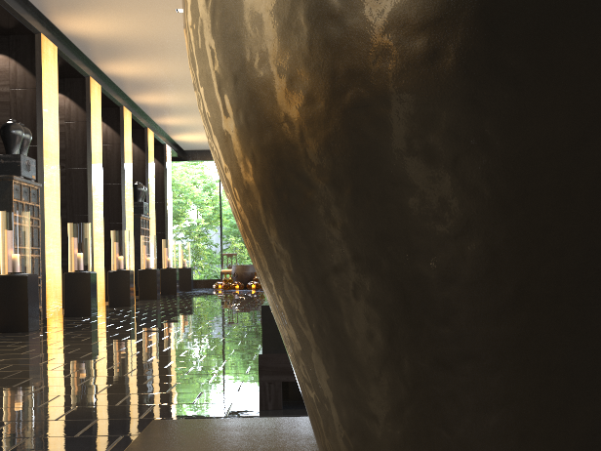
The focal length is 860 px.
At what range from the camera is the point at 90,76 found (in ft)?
51.4

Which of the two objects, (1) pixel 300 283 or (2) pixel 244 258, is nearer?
(1) pixel 300 283

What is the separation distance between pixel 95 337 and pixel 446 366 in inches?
354

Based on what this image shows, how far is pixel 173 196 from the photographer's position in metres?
29.8

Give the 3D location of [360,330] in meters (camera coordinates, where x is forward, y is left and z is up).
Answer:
(0.27, -0.02, -0.03)

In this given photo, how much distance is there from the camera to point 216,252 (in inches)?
1295

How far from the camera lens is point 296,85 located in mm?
253

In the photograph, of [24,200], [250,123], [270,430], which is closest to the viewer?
[250,123]

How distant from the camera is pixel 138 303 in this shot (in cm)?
1704

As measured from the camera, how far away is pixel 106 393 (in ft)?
16.0

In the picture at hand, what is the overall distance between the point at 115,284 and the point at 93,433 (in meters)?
12.3

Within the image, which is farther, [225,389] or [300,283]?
[225,389]

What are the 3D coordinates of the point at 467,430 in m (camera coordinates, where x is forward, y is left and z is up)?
(0.25, -0.05, -0.06)

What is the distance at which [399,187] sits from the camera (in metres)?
0.24

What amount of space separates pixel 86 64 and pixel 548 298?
15.9 metres

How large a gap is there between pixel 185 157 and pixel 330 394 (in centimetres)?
2754

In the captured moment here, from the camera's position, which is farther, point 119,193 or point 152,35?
point 119,193

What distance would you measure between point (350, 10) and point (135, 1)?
12407 mm

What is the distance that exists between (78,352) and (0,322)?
2.97 m

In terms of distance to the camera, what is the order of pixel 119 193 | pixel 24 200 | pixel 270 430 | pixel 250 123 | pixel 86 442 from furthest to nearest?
pixel 119 193
pixel 24 200
pixel 86 442
pixel 270 430
pixel 250 123

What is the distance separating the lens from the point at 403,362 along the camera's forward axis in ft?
0.85

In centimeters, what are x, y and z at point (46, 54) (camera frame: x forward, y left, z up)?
(1295, 379, 255)

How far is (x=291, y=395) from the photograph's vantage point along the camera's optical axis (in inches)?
183
